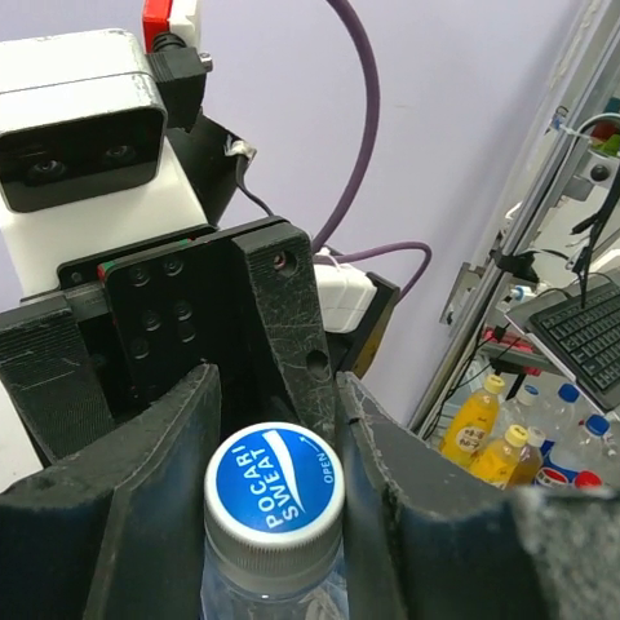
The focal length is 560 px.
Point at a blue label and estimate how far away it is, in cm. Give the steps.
Pixel: (275, 474)
Opposite edges: (220, 462), (329, 498)
Size in the image = √((329 - 220)² + (498 - 462)²) = 115 px
Actual size ≈ 2.4 cm
Distance = focal length · actual size / size in the image = 560 · 2.4 / 115 = 11.7 cm
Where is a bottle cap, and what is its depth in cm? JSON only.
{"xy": [516, 435], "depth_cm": 80.6}
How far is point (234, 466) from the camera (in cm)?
11.5
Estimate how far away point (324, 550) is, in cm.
10.9
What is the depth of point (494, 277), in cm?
86.0
